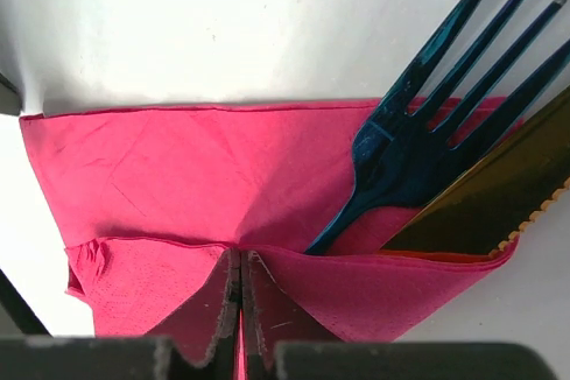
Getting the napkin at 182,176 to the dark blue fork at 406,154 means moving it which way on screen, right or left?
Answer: Right
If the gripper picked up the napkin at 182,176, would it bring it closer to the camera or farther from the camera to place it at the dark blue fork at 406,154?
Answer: Closer
